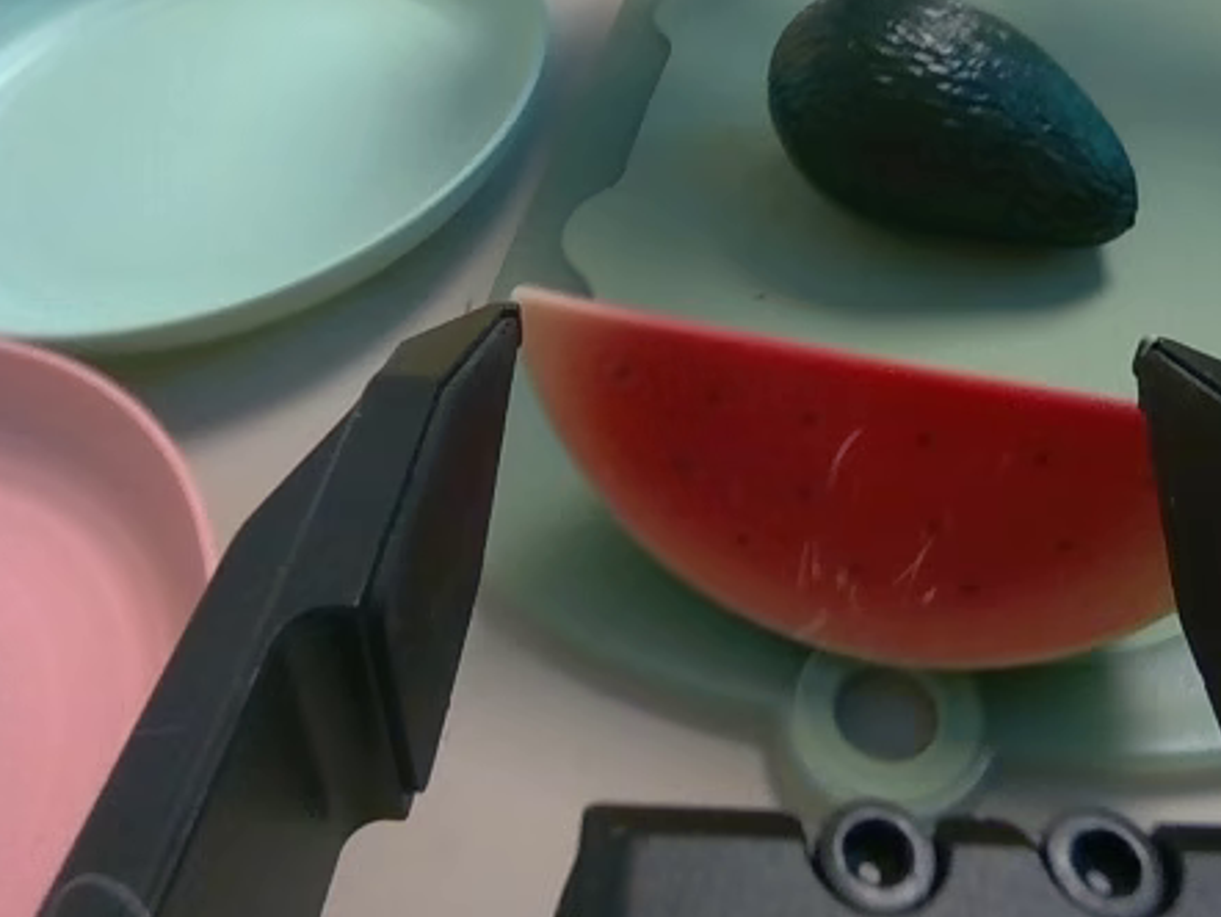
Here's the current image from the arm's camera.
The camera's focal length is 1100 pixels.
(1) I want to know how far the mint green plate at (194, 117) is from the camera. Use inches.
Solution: Roughly 13.0 in
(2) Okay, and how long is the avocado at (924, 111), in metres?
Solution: Roughly 0.084 m
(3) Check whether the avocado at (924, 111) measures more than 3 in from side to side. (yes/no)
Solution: No
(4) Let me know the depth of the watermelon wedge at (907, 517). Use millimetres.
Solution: Roughly 176 mm
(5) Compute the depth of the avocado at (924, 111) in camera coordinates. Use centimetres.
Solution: Roughly 25.0 cm
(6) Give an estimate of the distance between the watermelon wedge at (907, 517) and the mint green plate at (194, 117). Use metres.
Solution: Roughly 0.263 m
